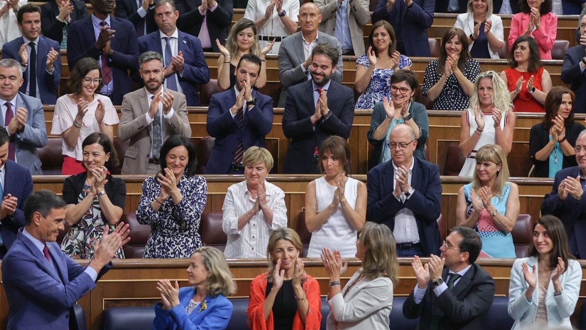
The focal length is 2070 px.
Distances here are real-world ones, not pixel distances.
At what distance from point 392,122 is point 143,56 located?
1373mm

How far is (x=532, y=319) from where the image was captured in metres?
8.15

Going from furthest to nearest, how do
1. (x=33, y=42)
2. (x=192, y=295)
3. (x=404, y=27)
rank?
1. (x=404, y=27)
2. (x=33, y=42)
3. (x=192, y=295)

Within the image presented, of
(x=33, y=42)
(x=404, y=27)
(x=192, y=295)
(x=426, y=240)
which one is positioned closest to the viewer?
(x=192, y=295)

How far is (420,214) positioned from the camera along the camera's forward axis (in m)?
9.52

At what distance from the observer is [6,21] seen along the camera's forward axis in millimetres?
13060

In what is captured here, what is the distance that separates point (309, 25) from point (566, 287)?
4.28 metres

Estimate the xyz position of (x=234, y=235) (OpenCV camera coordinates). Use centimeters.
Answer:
(-26, 32, 931)

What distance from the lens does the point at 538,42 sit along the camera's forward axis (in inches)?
545

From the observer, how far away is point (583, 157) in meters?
9.65

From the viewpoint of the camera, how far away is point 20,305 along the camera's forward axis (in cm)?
741

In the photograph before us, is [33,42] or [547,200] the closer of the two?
[547,200]

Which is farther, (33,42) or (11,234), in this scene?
(33,42)

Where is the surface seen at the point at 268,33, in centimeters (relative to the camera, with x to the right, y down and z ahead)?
(-16, -86, 1361)

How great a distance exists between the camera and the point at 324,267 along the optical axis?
28.8 ft

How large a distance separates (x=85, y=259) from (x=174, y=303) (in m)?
1.10

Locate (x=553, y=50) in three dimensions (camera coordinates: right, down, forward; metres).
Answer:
(1.81, -0.80, 14.40)

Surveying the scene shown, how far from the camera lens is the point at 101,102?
35.6ft

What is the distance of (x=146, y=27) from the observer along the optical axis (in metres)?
13.5

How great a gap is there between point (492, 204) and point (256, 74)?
5.99ft

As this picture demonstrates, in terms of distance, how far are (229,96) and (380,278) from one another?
10.4 ft

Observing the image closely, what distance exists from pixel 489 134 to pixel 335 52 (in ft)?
3.09

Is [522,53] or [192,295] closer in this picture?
[192,295]
